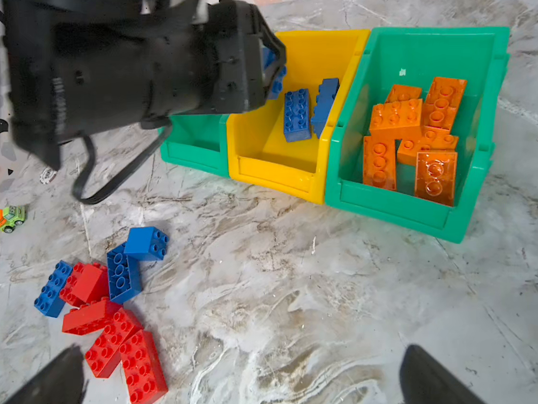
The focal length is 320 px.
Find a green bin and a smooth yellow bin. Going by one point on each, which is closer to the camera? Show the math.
Green bin: at (408, 55), depth ~ 34.3 cm
Smooth yellow bin: at (315, 59), depth ~ 40.4 cm
Comparison: 34.3 < 40.4
Closer: green bin
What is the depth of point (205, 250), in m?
0.396
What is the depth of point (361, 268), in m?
0.316
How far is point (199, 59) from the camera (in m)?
0.206
